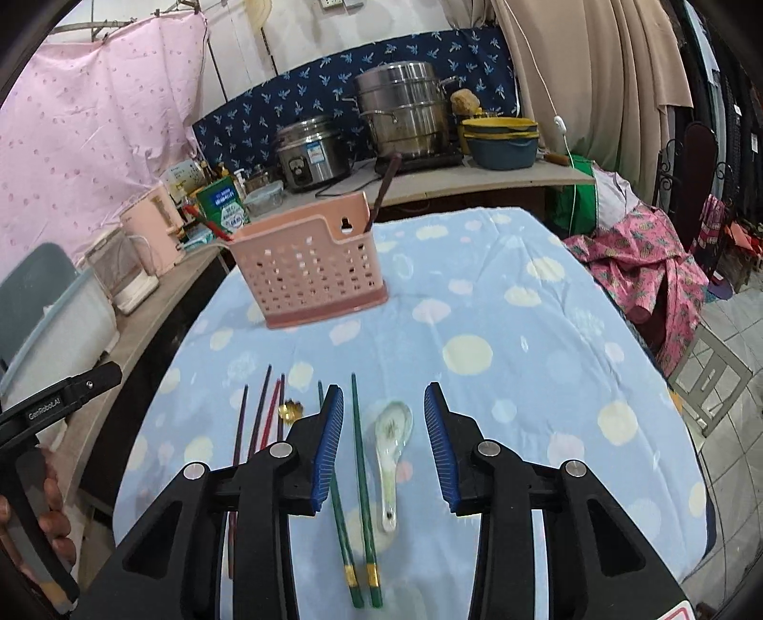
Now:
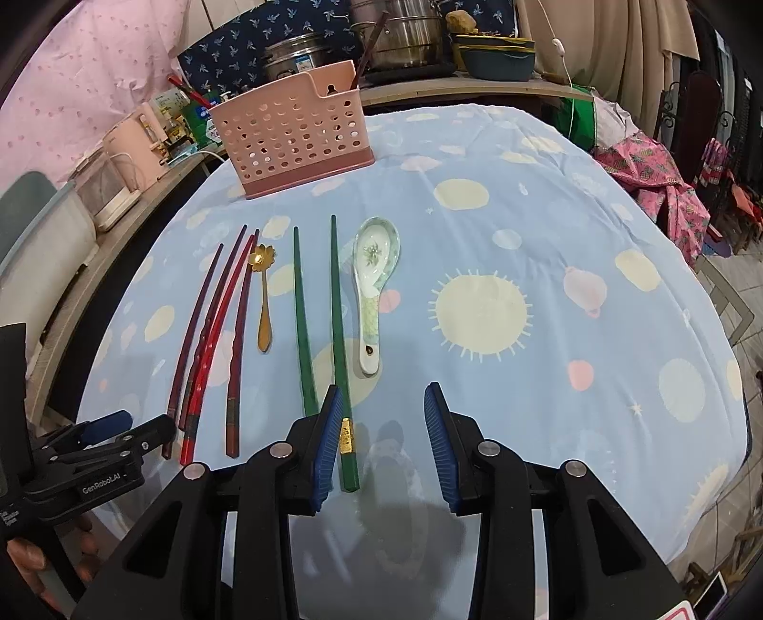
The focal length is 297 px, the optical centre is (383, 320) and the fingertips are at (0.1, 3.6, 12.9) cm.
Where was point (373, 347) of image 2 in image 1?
[392, 512]
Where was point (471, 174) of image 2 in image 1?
[478, 326]
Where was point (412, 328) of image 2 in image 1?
[422, 498]
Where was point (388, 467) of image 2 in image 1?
[402, 594]
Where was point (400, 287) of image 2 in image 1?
[412, 458]
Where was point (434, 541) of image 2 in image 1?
out of view
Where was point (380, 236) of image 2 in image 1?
[397, 415]
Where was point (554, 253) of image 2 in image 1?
[543, 421]
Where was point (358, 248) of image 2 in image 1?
[379, 425]
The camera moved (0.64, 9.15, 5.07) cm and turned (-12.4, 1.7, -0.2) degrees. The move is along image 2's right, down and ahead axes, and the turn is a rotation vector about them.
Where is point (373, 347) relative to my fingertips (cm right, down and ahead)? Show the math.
Match in image 1: (392, 512)
Lens distortion: too large to triangulate
Depth ≈ 18.1 cm
Right of the camera = (x - centre x) * depth / focal length = (373 - 383) * 18.1 / 297 = -0.6 cm
Down from the camera = (y - centre y) * depth / focal length = (347 - 320) * 18.1 / 297 = 1.6 cm
From the fingertips = (right, down, depth) - fingertips = (-0.6, 1.6, 18.1) - (0.1, 3.6, 12.9) = (-0.7, -2.0, 5.2) cm
Between the fingers? no
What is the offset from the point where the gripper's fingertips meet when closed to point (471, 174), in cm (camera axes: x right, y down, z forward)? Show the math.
Match in image 1: (478, 326)
Lens distortion: too large to triangulate
Depth ≈ 28.1 cm
Right of the camera ≈ 9.5 cm
Down from the camera ≈ -15.8 cm
From the fingertips = (right, down, depth) - fingertips = (9.5, -15.8, 28.1) - (0.1, 3.6, 12.9) = (9.4, -19.4, 15.2) cm
Between the fingers? no
